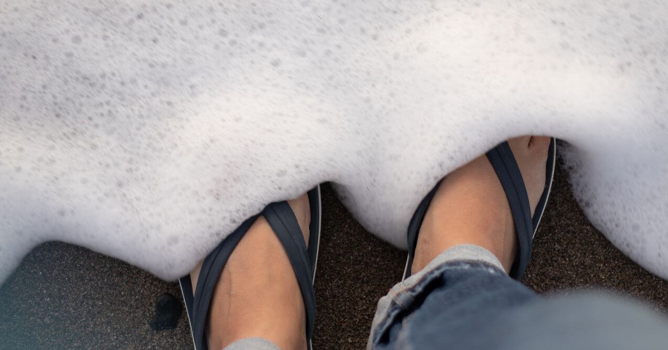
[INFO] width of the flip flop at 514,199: 10.2 cm
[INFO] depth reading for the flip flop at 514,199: 53.0 cm
